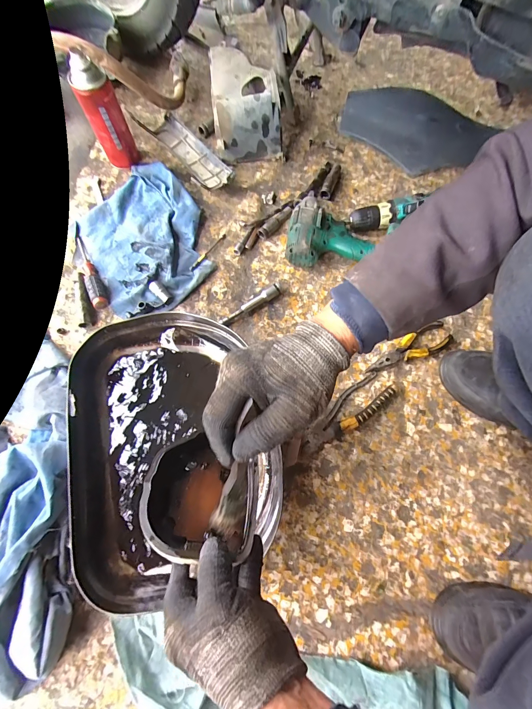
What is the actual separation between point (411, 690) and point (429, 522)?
0.605 ft

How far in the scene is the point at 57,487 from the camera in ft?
1.304

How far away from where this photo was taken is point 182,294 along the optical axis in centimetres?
52.8

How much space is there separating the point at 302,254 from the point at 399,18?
12.19 inches

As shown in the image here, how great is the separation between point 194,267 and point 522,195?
1.494 feet

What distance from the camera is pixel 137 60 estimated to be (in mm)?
702

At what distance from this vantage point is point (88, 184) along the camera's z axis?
1.980 feet

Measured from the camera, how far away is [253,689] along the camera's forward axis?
19.8cm

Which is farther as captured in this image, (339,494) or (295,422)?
(339,494)

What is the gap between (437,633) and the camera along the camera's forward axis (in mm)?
393

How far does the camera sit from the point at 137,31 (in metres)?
0.644

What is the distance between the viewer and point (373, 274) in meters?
0.239

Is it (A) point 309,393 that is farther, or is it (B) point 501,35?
(B) point 501,35

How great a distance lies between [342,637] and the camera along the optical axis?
1.296 ft

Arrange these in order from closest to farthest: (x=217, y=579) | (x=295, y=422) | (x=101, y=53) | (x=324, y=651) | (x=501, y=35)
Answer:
1. (x=295, y=422)
2. (x=217, y=579)
3. (x=324, y=651)
4. (x=501, y=35)
5. (x=101, y=53)

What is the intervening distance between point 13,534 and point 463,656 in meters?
0.566

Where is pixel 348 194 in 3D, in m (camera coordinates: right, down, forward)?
(0.164, -0.318, 0.615)

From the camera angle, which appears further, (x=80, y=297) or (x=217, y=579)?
(x=80, y=297)

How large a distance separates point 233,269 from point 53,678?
0.614 metres

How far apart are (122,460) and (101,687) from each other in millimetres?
263

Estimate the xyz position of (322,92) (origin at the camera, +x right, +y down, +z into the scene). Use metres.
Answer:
(0.127, -0.595, 0.703)

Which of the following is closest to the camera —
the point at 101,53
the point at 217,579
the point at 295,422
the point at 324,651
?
the point at 295,422

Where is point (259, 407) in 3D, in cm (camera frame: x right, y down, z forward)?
(-0.5, 3.9, 22.7)
